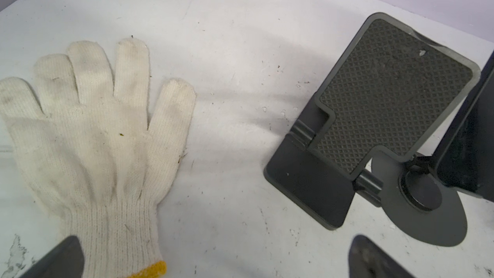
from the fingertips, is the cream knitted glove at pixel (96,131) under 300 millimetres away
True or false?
True

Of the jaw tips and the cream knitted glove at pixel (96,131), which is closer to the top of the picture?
The cream knitted glove at pixel (96,131)

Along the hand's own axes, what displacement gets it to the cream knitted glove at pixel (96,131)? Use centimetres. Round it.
Left 10 centimetres, down 3 centimetres, forward 12 centimetres

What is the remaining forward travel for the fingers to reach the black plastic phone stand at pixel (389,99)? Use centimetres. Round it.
9 centimetres

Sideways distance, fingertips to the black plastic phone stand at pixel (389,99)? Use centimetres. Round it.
Right 11 centimetres

